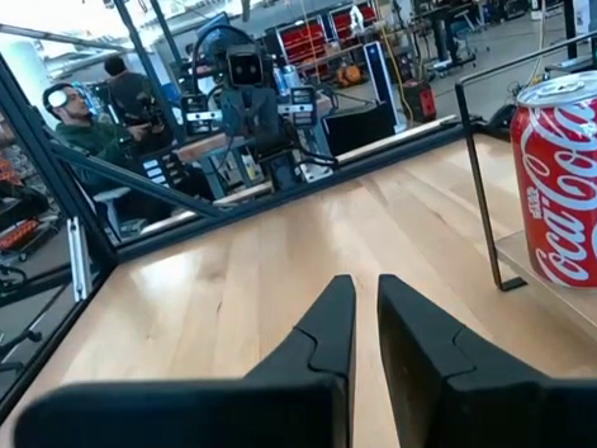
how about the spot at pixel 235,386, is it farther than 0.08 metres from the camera no
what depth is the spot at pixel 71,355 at About 0.514 metres from the camera.
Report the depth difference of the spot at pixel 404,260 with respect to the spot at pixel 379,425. Something like 0.168 metres.
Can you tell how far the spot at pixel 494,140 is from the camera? Roughly 0.658 metres.
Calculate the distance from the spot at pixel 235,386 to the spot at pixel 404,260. Roughly 0.416 metres.
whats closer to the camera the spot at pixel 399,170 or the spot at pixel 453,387 It's the spot at pixel 453,387.
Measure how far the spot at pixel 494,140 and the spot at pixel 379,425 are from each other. It comes to 0.549 metres.
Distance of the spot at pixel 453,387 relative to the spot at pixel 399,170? It comes to 0.658 metres.
